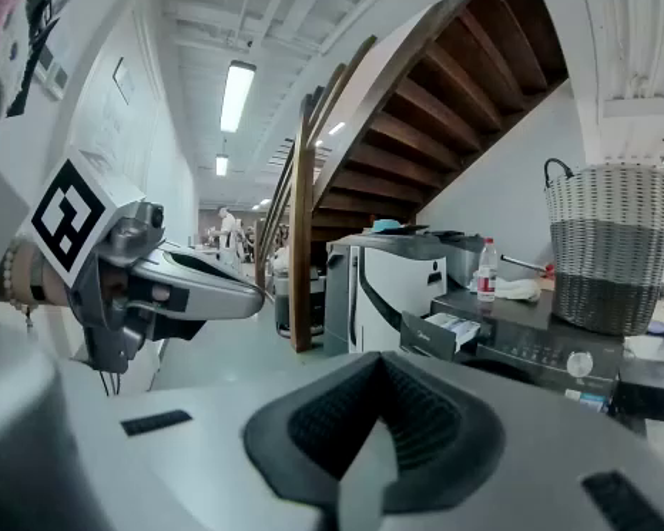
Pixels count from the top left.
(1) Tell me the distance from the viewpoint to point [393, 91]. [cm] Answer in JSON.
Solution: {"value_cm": 94.9}
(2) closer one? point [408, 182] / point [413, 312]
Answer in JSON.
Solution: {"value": "point [413, 312]"}
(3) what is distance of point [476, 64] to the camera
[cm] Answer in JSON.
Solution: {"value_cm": 82.7}
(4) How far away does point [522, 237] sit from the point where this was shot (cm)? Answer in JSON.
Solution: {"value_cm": 136.2}
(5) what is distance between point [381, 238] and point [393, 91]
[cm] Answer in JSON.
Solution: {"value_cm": 84.6}
